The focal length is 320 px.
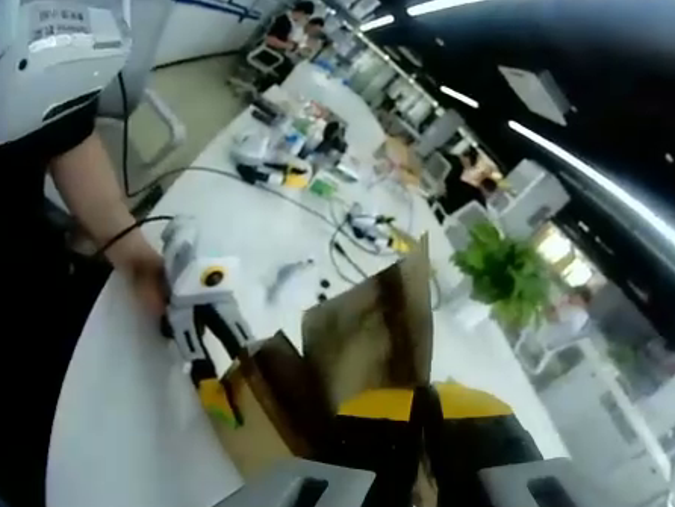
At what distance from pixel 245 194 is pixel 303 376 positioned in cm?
53.9

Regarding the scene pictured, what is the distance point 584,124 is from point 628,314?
3.08 meters

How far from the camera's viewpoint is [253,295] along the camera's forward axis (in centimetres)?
50.7

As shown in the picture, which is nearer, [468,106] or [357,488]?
[357,488]

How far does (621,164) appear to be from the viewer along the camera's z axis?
267.1 cm

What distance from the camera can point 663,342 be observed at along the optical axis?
277.9cm

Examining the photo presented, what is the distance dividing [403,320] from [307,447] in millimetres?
152

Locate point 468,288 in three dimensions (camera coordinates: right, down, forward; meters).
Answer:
(0.403, 0.112, 0.937)

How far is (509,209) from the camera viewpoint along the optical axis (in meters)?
4.93

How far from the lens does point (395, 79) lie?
521.6cm

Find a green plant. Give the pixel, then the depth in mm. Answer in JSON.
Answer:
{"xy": [509, 271], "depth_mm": 784}

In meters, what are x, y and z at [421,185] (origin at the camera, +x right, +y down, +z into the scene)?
(0.428, -0.354, 1.597)

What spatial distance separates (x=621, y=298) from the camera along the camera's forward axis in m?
3.55

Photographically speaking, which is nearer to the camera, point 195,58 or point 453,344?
point 453,344

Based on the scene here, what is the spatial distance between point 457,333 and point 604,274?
4893 millimetres

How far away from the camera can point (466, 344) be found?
880mm

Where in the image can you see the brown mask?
(371, 324)

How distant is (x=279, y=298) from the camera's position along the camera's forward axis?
54.0cm

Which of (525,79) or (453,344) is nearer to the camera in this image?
(453,344)
